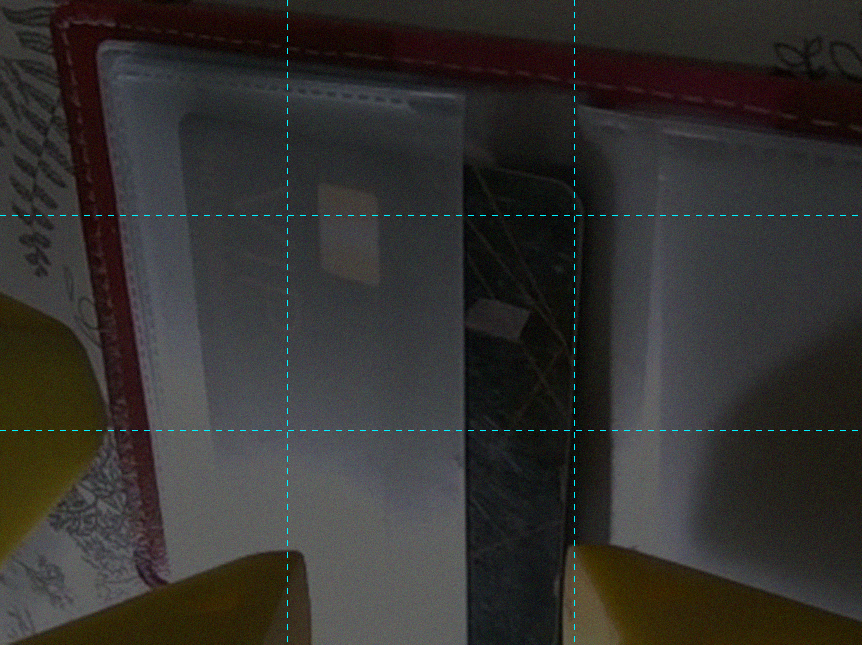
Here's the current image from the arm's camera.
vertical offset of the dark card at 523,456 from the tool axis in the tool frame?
5 mm up
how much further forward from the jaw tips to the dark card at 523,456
approx. 15 mm
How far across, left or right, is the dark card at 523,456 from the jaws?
10 mm right
